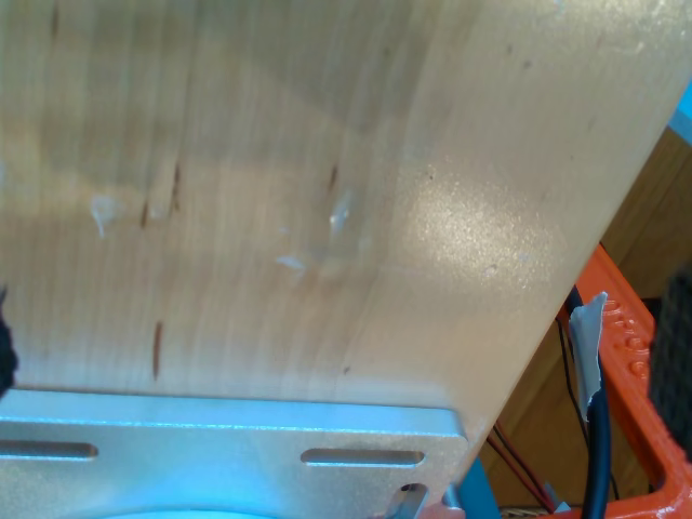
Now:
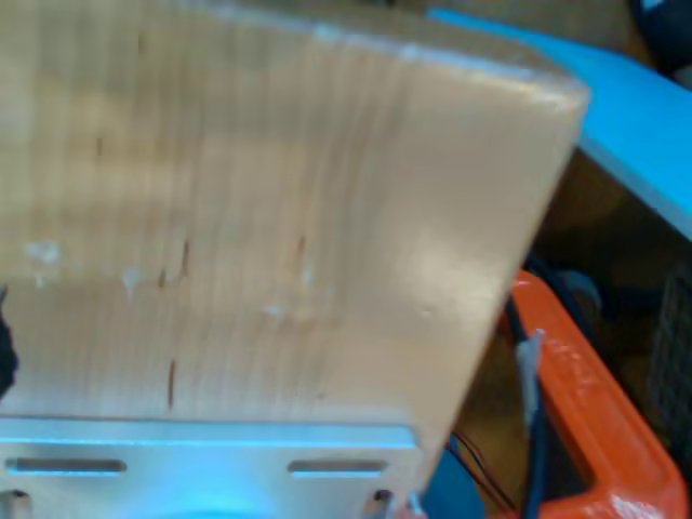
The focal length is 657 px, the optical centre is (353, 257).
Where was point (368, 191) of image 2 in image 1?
[427, 105]
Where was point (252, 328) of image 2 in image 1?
[263, 284]
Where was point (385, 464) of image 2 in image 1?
[420, 453]
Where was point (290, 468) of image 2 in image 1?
[304, 457]
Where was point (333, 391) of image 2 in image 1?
[361, 366]
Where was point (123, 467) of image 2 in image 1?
[94, 452]
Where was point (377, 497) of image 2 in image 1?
[407, 491]
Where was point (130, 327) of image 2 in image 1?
[103, 277]
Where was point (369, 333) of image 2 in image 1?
[411, 296]
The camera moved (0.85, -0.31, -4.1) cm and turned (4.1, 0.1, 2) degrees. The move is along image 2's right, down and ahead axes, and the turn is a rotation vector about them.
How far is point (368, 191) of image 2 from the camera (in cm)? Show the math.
Same point in image 1: (427, 105)
Lens distortion: small
Corrected for the turn = (427, 105) rotated by (-4.1, -0.1, -2) degrees = (420, 151)
Shift in x = 420 − 368 = 52 px
Pixels from centre = 420 − 353 = 67 px
Depth = (focal length × move right − pixels from centre × move ahead) ÷ shift = (657 × 0.85 − 67 × (-4.1)) ÷ 52 = (558.45 − (-274.7)) ÷ 52 = 833.15 ÷ 52 = 16.0 cm
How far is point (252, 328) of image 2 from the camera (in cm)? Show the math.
Same point in image 1: (263, 284)
Lens distortion: small
Corrected for the turn = (263, 284) rotated by (-4.1, -0.1, -2) degrees = (263, 334)
Shift in x = 263 − 252 = 11 px
Pixels from centre = 263 − 353 = -90 px
Depth = (focal length × move right − pixels from centre × move ahead) ÷ shift = (657 × 0.85 − (-90) × (-4.1)) ÷ 11 = (558.45 − 369) ÷ 11 = 189.45 ÷ 11 = 17.2 cm
